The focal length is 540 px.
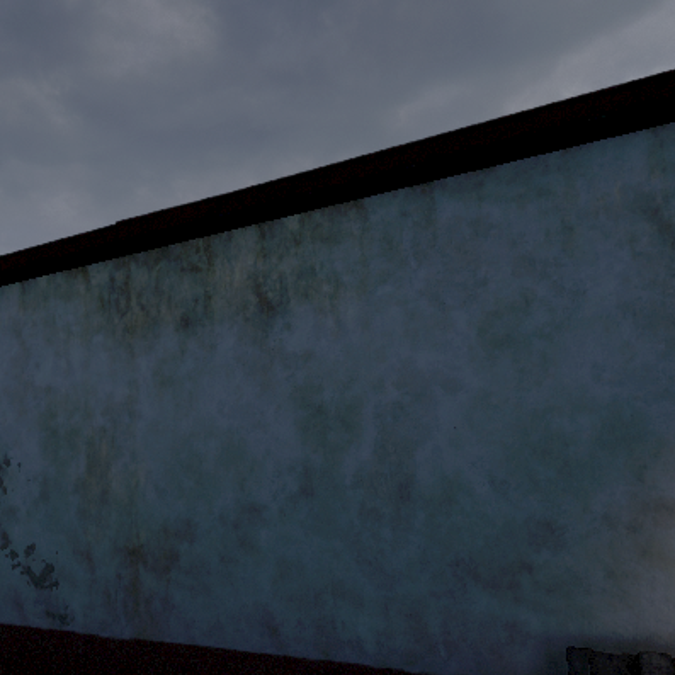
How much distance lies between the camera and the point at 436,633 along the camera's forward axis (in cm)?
333

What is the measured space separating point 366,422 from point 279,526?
98 cm

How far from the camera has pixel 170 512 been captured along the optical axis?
4.03m

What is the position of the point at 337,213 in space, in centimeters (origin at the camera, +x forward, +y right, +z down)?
(405, -2, -87)

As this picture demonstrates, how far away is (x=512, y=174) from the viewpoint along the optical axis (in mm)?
3724

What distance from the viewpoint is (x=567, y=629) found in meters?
3.14

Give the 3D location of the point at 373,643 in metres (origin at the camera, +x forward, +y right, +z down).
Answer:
(3.42, 0.23, 2.01)

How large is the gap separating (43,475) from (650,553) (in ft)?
14.9

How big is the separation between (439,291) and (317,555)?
196cm

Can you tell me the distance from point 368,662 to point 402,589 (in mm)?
547

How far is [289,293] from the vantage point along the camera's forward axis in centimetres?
405

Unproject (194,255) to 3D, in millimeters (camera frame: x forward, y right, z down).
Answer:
(4363, -1158, -649)

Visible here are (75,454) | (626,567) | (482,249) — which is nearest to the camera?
(626,567)

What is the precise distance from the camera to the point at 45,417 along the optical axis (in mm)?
4575

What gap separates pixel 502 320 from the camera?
3572 mm

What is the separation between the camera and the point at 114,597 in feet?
13.3

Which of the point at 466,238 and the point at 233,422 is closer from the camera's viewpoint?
the point at 466,238

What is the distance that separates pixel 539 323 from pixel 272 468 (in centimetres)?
199

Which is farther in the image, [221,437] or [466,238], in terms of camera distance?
[221,437]

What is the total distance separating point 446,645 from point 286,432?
67.4 inches

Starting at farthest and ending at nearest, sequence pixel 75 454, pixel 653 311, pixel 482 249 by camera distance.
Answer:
1. pixel 75 454
2. pixel 482 249
3. pixel 653 311

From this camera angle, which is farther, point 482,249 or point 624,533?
point 482,249

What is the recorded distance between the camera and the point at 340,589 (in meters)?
3.54
